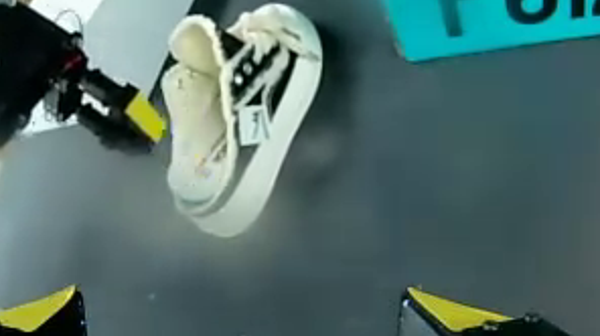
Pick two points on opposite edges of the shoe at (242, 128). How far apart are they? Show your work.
Real size ≈ 20.7 cm
Edge pixels: (242, 17), (242, 231)
Size in the image = 231 - 17 = 214 px
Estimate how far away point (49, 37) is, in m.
0.323
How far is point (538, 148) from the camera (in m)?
0.276
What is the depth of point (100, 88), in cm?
34.4
